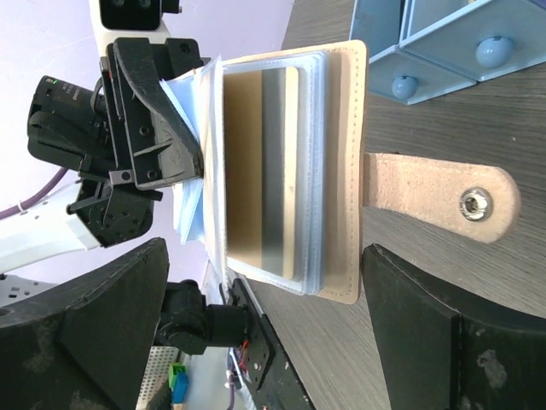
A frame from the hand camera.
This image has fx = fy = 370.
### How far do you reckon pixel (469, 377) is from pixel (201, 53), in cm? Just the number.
73

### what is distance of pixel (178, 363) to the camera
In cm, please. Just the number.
86

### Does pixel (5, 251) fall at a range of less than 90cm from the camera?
yes

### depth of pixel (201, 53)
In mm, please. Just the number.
699

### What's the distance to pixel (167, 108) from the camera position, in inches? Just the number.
8

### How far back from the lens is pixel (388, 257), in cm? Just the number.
12

